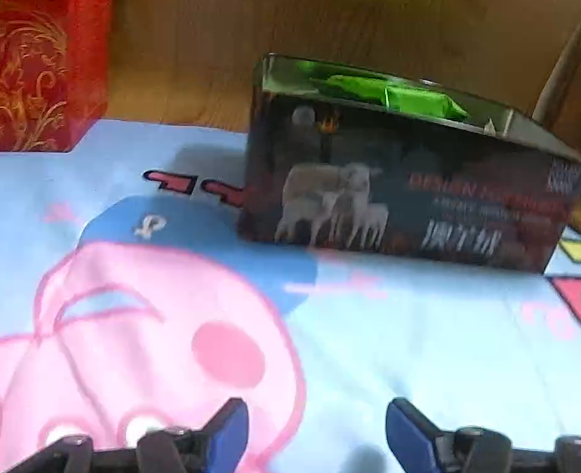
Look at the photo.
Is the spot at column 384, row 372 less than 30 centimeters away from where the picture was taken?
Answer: Yep
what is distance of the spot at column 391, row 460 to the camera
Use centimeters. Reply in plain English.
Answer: From the lens, the spot at column 391, row 460 is about 14.7 centimeters away.
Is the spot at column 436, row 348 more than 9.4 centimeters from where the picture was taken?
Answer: Yep
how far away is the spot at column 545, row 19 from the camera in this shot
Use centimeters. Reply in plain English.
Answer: The z-distance from the camera to the spot at column 545, row 19 is 33.2 centimeters.
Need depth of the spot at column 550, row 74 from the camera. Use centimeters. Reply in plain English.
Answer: The distance between the lens and the spot at column 550, row 74 is 38.0 centimeters.
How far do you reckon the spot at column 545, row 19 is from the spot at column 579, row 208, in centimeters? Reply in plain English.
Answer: Going straight from the spot at column 545, row 19 to the spot at column 579, row 208 covers 18.2 centimeters.
